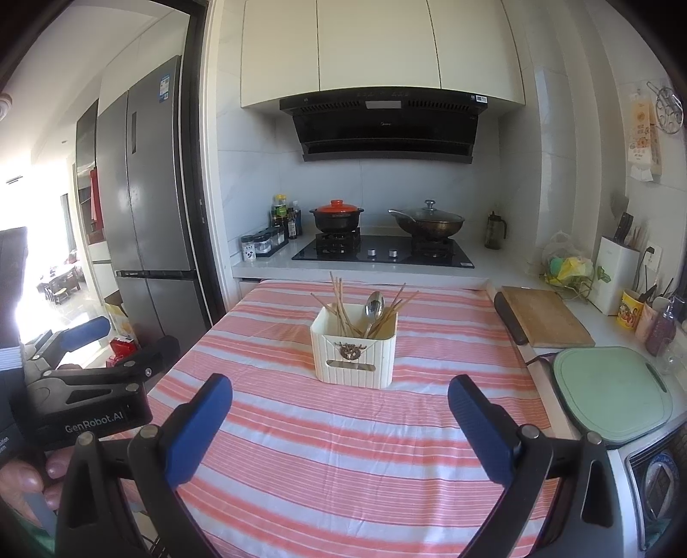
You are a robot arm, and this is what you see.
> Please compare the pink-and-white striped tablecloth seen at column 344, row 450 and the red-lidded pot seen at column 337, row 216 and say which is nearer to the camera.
the pink-and-white striped tablecloth
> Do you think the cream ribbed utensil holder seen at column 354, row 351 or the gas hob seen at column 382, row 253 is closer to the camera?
the cream ribbed utensil holder
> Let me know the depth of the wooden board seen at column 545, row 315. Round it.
56 cm
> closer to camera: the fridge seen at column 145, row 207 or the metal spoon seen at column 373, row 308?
the metal spoon
